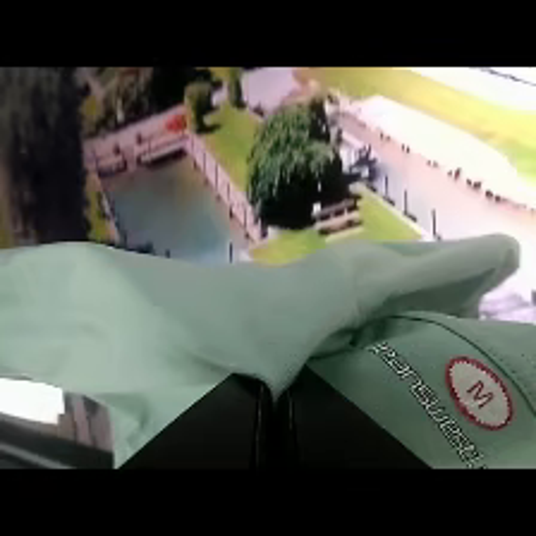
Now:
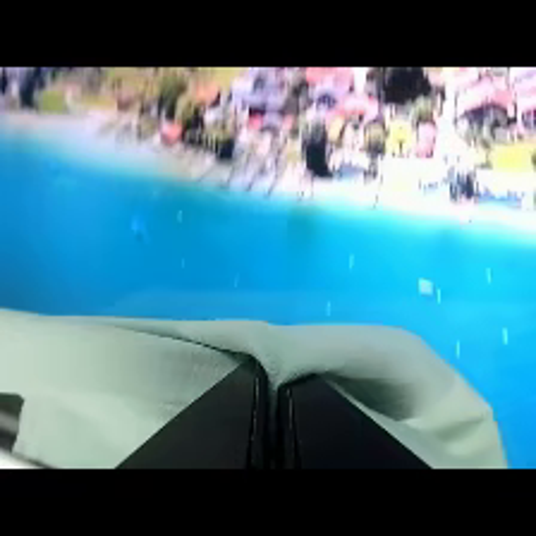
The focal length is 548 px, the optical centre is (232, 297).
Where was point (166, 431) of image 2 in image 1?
on the gripper
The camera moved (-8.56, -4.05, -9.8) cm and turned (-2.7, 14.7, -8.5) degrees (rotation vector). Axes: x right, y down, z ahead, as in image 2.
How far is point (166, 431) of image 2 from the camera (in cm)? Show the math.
Match in image 1: it moves with the camera, so can't triangulate
Estimated depth ≈ 11.7 cm
